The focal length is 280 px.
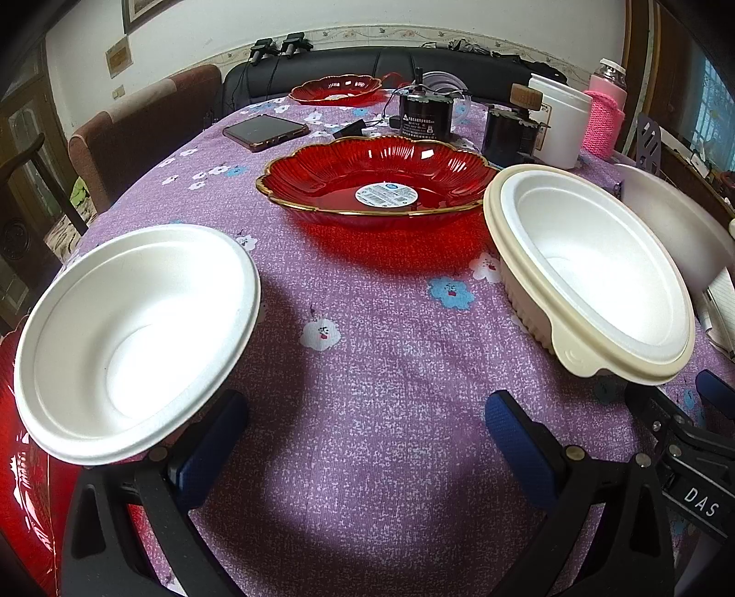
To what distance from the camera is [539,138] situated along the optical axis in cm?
23.7

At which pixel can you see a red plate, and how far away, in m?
(377, 179), 0.209 m

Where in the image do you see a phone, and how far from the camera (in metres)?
[264, 131], 0.296 metres

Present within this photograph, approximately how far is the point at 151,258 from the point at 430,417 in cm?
16.2

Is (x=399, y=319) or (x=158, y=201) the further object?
(x=158, y=201)

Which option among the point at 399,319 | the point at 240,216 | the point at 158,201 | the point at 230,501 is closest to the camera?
the point at 230,501

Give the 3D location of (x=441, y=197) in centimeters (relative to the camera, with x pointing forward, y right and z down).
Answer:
(19.1, 5.5, -8.2)

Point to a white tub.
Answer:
(558, 120)

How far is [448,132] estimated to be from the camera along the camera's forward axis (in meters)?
0.256

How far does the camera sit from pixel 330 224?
0.155 meters

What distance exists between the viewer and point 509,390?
0.362 feet

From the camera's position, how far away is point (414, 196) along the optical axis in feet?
0.626

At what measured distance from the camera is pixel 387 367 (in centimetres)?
12.1

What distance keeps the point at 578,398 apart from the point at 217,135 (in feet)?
1.657

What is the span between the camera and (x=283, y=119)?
0.322 m

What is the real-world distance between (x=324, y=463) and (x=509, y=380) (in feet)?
0.285

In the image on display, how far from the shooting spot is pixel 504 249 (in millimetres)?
102

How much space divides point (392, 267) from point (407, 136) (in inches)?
7.78

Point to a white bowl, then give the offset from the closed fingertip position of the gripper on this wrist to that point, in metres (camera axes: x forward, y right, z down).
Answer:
(133, 340), offset (-0.007, -0.137, -0.016)

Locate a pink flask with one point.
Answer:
(604,115)

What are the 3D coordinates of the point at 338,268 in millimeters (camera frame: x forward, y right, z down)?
(155, -16, -23)

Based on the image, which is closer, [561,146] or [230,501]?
[230,501]
